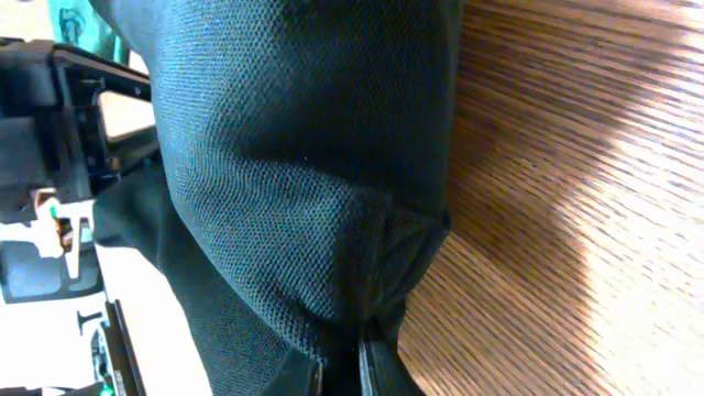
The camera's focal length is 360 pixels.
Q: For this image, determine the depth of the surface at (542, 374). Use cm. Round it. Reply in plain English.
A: The camera is 10 cm from the surface at (542, 374).
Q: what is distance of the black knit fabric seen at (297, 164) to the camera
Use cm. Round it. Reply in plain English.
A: Close to 9 cm.
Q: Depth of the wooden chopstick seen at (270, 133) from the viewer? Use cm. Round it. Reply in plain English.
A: I don't see any wooden chopstick in this image.
